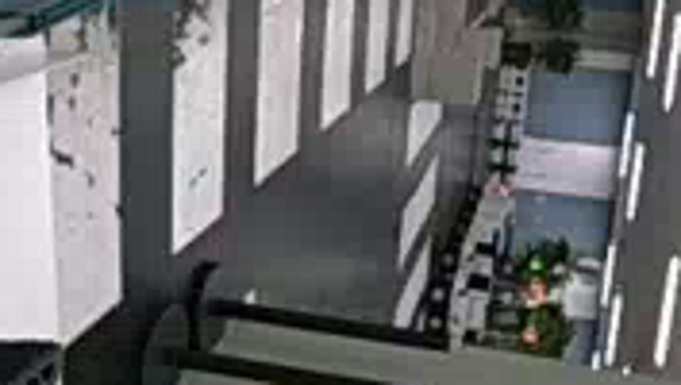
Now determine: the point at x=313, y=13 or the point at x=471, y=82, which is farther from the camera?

the point at x=471, y=82

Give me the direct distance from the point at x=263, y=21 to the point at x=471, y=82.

369 cm

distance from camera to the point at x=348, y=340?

339 cm

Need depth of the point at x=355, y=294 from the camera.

563 cm

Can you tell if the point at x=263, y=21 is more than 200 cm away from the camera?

yes

